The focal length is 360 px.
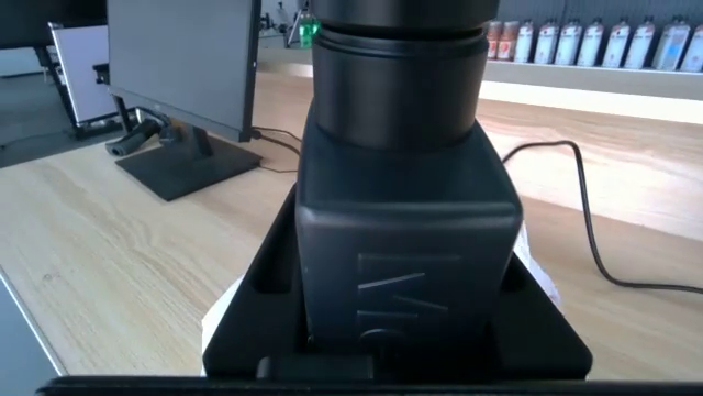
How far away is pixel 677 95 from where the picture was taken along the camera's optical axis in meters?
0.325

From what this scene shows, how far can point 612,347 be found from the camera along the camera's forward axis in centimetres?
31.0

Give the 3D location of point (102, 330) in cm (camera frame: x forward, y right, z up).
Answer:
(34.2, -23.6, -12.5)

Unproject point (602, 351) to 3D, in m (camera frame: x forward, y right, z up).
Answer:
(0.306, 0.216, -0.130)

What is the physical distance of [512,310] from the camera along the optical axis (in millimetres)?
77

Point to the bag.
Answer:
(215,320)

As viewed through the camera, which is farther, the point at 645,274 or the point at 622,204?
the point at 622,204

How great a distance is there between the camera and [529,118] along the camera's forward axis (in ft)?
1.563

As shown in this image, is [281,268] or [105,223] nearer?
[281,268]

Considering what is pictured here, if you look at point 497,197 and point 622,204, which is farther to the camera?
point 622,204

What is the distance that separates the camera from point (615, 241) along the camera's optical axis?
433 mm

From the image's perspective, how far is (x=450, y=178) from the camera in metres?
0.064

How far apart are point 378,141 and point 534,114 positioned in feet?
1.574

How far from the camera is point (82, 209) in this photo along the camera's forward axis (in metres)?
0.526

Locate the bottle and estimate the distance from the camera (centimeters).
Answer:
(524, 44), 150.7 centimeters

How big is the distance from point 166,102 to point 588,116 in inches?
23.74

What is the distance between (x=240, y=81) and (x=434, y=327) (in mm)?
439

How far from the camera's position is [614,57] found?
145.0cm

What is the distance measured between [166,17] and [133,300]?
0.423m
